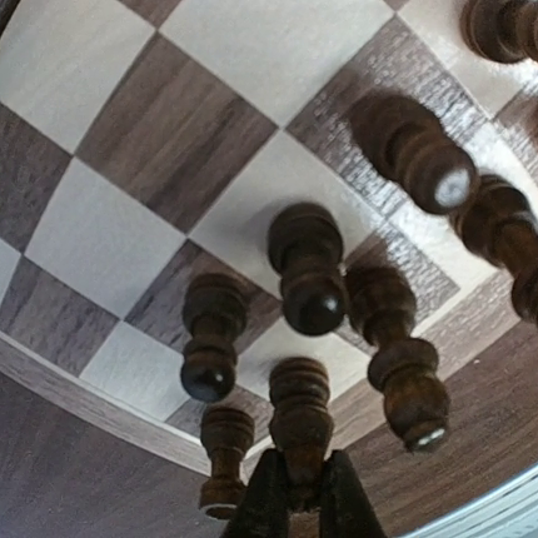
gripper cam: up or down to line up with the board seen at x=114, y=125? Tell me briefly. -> Needs to go up.
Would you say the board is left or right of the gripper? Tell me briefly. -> Left!
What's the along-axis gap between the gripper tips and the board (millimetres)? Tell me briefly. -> 14 mm in the pointing direction.
